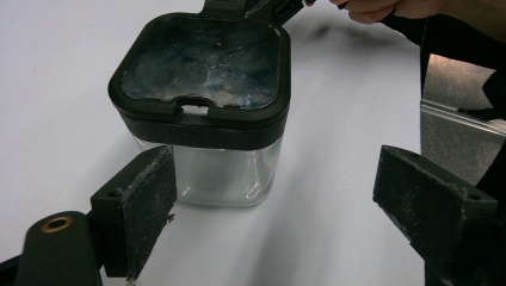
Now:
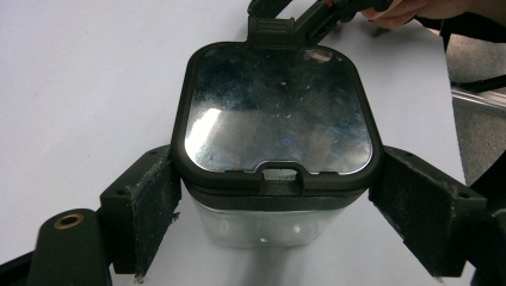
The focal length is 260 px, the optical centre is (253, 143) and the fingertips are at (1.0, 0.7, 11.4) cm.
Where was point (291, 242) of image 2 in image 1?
[243, 202]
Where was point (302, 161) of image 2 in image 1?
[213, 97]
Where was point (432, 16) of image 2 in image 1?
[409, 15]
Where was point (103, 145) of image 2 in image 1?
[84, 117]
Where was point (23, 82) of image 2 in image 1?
[24, 62]
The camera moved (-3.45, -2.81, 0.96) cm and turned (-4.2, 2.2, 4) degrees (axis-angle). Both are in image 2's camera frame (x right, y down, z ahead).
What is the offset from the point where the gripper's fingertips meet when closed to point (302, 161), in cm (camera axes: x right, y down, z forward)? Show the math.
Match in image 1: (213, 97)
Lens distortion: small
Without the rotation = (213, 97) rotated by (4.2, -2.2, -4) degrees = (198, 80)
Shift in x = 198 - 302 = -104 px
Pixels from centre = 198 - 253 = -55 px
Depth = (focal length * move right - pixels from centre * move ahead) / shift = (260 * (-3.45) - (-55) * 0.96) / (-104) = (-897 - (-52.8)) / (-104) = -844.2 / (-104) = 8.1 cm
Right of the camera = (x - centre x) * depth / focal length = (302 - 253) * 8.1 / 260 = 1.5 cm
Down from the camera = (y - centre y) * depth / focal length = (161 - 143) * 8.1 / 260 = 0.6 cm
Offset = (right, down, depth) - fingertips = (1.5, 0.6, 8.1) - (1.0, 0.7, 11.4) = (0.5, -0.1, -3.3) cm
Between the fingers? maybe
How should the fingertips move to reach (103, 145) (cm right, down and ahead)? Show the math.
Match in image 1: (84, 117)
Lens distortion: small
Without the rotation = (84, 117) rotated by (4.2, -2.2, -4) degrees = (66, 109)
Shift in x = 66 - 103 = -37 px
Pixels from centre = 66 - 253 = -187 px
Depth = (focal length * move right - pixels from centre * move ahead) / shift = (260 * (-3.45) - (-187) * 0.96) / (-37) = (-897 - (-179.52)) / (-37) = -717.48 / (-37) = 19.4 cm
Right of the camera = (x - centre x) * depth / focal length = (103 - 253) * 19.4 / 260 = -11.2 cm
Down from the camera = (y - centre y) * depth / focal length = (145 - 143) * 19.4 / 260 = 0.1 cm
Offset = (right, down, depth) - fingertips = (-11.2, 0.1, 19.4) - (1.0, 0.7, 11.4) = (-12.2, -0.6, 8.0) cm
Between the fingers? no
